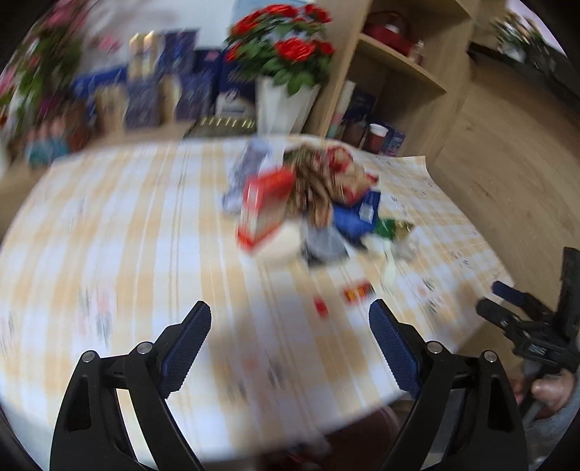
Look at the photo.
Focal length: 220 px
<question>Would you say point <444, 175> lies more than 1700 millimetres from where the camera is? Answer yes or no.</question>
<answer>no</answer>
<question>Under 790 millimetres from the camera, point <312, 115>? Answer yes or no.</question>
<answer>yes</answer>
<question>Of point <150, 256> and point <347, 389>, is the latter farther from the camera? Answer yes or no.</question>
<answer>no</answer>
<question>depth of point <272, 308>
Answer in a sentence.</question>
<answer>The scene depth at point <272, 308> is 231 millimetres.</answer>
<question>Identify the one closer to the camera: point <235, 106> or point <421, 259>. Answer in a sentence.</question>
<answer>Of the two, point <235, 106> and point <421, 259>, the one nearest the camera is point <421, 259>.</answer>
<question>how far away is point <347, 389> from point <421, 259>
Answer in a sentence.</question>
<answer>The vector from point <421, 259> to point <347, 389> has a length of 271 millimetres.</answer>
